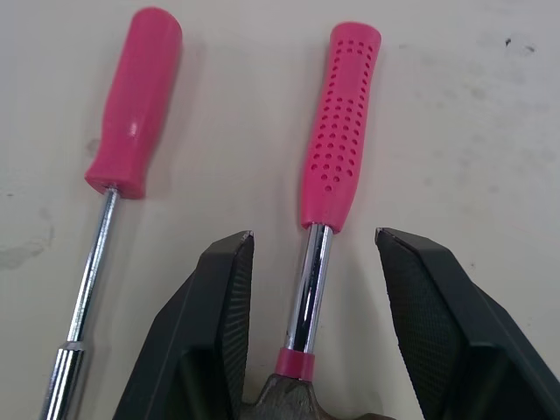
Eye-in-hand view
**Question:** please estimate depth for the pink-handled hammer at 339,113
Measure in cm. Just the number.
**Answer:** 13.8

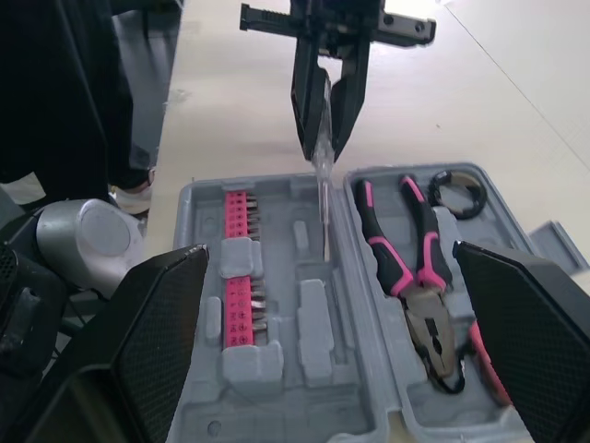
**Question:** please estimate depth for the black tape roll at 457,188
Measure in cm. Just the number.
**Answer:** 30.6

